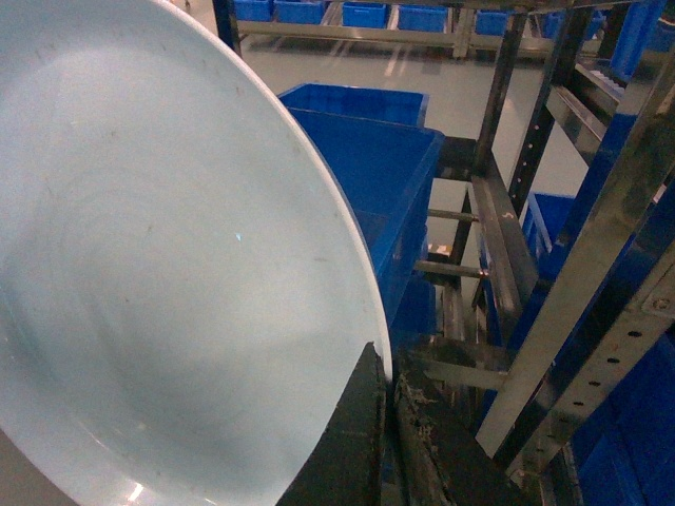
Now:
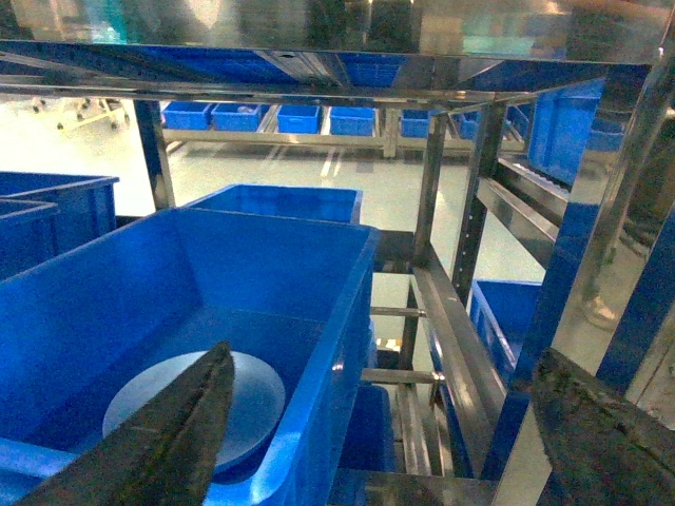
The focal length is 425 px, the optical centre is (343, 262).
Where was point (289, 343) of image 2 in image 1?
hidden
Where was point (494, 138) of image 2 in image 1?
[573, 43]
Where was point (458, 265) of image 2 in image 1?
[517, 176]
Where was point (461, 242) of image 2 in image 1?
[523, 153]
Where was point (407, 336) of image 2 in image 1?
[458, 242]
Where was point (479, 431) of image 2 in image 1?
[512, 316]
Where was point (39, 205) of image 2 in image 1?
hidden
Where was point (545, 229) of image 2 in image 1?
hidden
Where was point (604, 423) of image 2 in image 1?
on the gripper
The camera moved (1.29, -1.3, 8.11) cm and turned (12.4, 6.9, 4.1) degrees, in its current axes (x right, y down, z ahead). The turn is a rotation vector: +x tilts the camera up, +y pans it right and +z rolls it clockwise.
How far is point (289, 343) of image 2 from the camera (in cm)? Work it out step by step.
Match in image 1: hidden, so can't triangulate
Estimated depth ≈ 61.7 cm
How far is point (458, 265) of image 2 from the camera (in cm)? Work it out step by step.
Match in image 1: (517, 176)
Lens distortion: small
Without the rotation = (517, 176) rotated by (-12.4, -6.9, -4.1) degrees = (454, 261)
Disparity in x = 454 - 458 = -4 px, too small to triangulate
Estimated depth ≈ 102.7 cm
